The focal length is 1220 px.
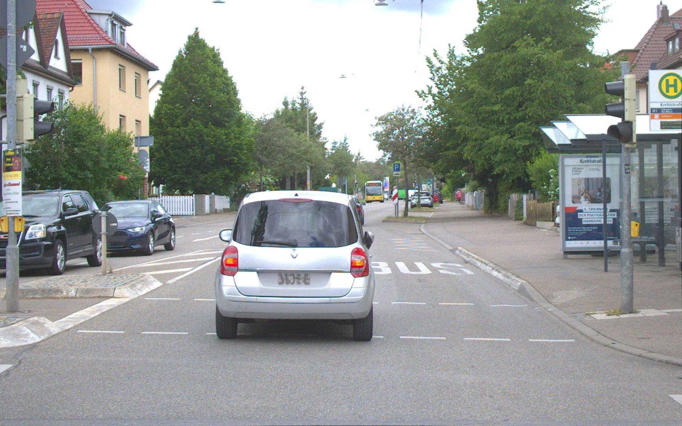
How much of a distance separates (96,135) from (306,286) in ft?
133

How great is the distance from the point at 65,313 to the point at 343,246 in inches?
190

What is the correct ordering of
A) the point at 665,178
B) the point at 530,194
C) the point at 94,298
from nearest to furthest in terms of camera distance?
1. the point at 94,298
2. the point at 665,178
3. the point at 530,194

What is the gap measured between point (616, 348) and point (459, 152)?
152 feet

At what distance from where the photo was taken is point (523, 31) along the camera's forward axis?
56.4 m

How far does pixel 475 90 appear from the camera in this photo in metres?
62.3

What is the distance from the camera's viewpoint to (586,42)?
54.9 meters

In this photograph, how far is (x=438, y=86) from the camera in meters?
60.1

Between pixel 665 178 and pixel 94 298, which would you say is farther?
pixel 665 178

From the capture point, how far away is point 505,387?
33.2ft

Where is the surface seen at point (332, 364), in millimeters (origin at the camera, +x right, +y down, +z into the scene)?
(-55, 1427, 11187)

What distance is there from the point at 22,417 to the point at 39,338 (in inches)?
152

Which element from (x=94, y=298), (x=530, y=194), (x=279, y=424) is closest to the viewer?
(x=279, y=424)

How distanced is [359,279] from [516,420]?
3.57 meters

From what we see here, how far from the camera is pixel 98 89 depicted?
6550 cm

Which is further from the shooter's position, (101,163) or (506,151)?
(506,151)

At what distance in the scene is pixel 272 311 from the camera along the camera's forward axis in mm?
11806

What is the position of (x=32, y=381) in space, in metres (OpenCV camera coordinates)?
(-2.55, 1.43, 10.13)

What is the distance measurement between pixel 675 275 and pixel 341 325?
398 inches

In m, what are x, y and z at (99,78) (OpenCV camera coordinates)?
(-12.87, -6.96, 65.46)

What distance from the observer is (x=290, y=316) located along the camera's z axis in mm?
11807

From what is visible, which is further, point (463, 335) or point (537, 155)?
point (537, 155)

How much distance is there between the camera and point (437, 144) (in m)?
61.4
